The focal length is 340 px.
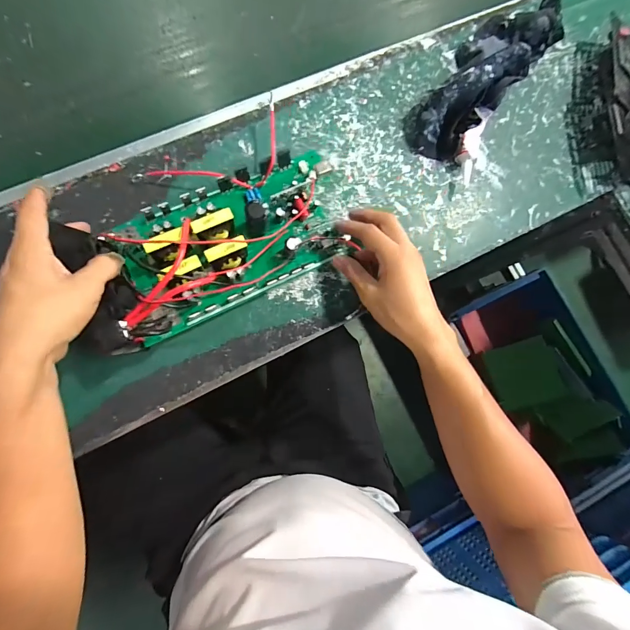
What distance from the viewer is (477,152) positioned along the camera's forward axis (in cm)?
41.6

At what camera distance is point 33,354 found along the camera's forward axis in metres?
0.241

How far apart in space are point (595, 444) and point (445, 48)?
98.9 cm

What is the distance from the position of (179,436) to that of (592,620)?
0.502 meters

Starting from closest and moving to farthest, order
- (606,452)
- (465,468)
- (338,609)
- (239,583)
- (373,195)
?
(338,609), (239,583), (465,468), (373,195), (606,452)

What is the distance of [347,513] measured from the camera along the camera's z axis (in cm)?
37.6

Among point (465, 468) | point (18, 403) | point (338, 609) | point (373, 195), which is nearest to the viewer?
point (18, 403)

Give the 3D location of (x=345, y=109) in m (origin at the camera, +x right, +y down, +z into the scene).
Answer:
(0.036, -0.251, 0.413)

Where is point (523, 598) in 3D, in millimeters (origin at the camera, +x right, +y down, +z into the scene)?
(175, 239, 303)

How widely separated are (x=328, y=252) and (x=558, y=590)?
0.338 m

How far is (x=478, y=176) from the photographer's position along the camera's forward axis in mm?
424

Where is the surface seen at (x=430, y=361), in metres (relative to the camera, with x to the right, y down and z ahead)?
(0.108, 0.043, 0.329)

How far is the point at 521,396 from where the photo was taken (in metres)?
0.980

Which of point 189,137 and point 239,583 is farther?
point 189,137

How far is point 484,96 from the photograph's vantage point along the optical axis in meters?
0.390

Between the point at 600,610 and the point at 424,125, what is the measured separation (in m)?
0.449

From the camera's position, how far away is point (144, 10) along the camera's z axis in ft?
2.064

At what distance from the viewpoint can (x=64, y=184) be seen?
0.369 m

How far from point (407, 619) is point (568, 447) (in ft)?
3.035

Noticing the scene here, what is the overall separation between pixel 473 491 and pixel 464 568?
1.603ft

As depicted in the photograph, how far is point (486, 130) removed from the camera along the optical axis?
429 mm

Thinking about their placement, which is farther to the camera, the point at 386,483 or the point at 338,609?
the point at 386,483
